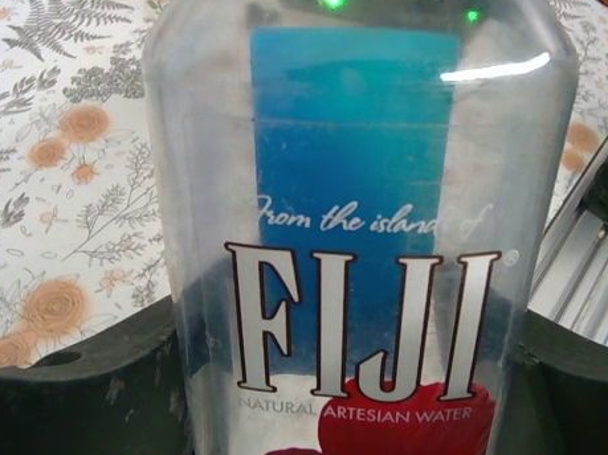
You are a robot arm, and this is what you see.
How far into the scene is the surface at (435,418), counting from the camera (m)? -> 0.070 m
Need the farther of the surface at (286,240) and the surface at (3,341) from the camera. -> the surface at (3,341)
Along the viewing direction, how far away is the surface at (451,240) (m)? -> 0.060 m
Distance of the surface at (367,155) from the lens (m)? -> 0.056 m
